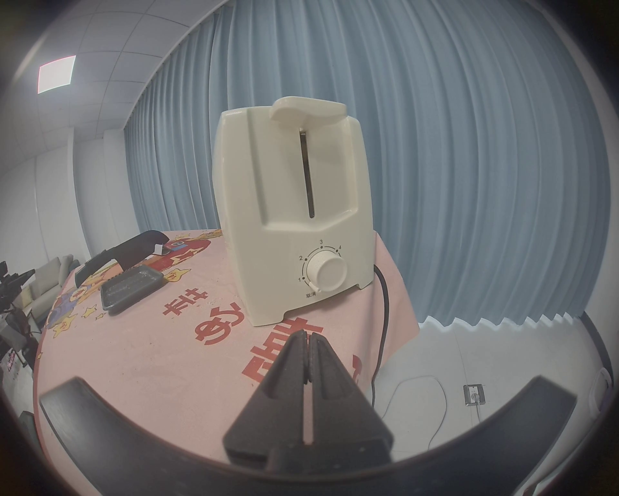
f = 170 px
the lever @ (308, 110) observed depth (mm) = 94
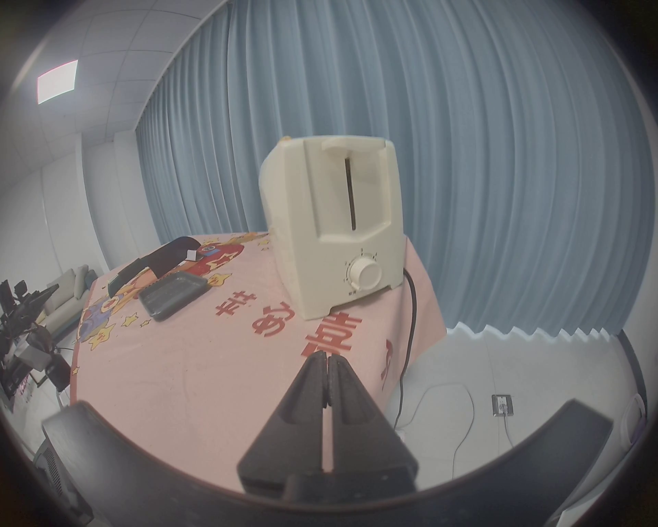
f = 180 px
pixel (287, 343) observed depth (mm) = 145
